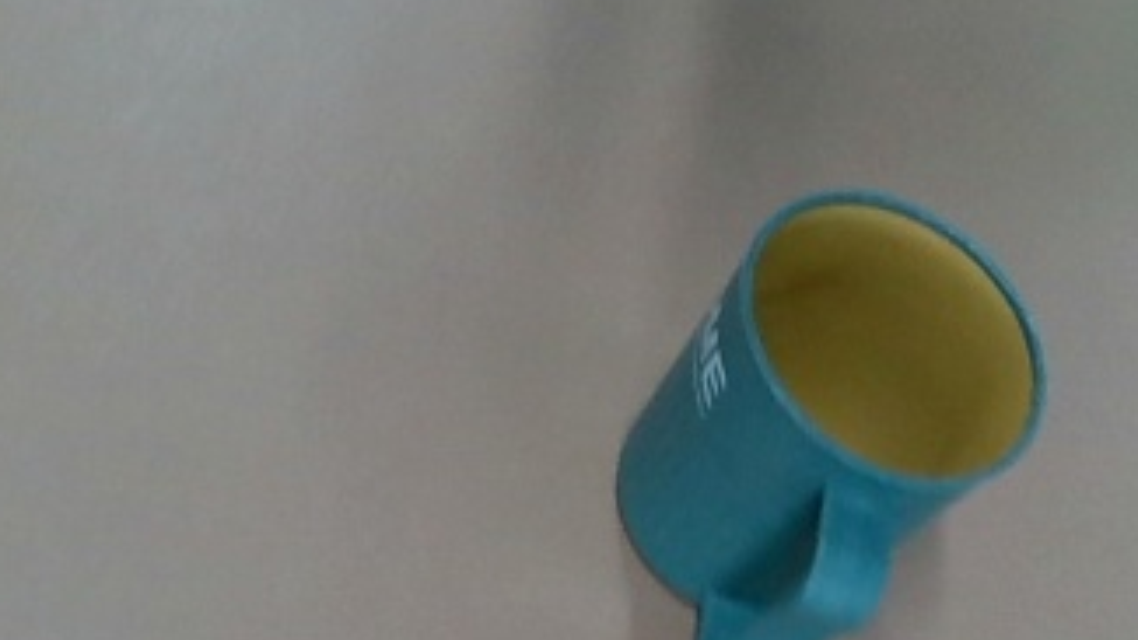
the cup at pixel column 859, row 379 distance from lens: 0.362 meters
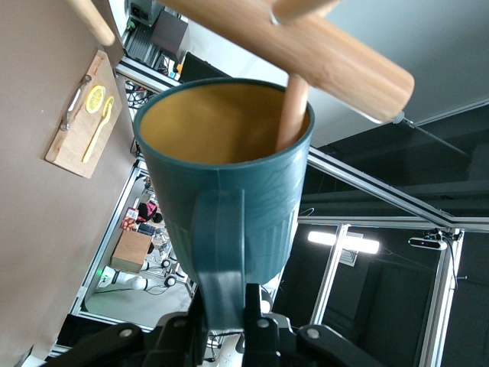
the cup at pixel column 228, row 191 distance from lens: 0.107 meters
